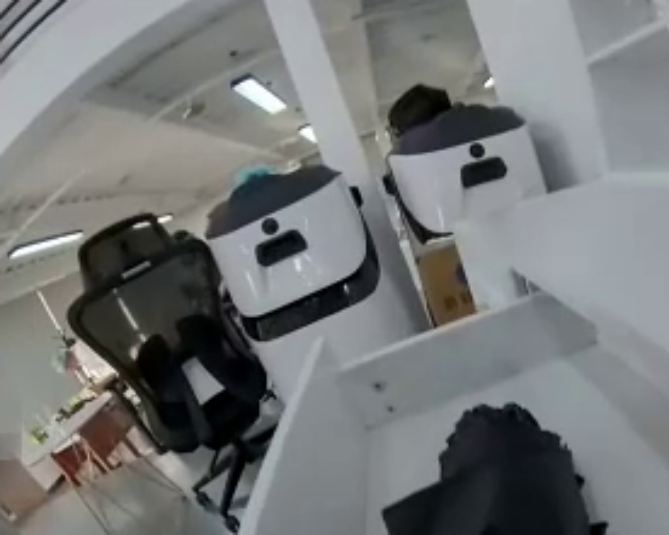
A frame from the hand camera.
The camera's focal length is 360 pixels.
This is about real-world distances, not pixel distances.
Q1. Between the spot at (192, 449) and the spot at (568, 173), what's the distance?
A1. Straight line: 1.82 meters.

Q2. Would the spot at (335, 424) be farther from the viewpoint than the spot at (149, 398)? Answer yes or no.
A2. no

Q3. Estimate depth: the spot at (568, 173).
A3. Roughly 1.30 meters.

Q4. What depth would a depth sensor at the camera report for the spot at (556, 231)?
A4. Close to 0.38 meters.

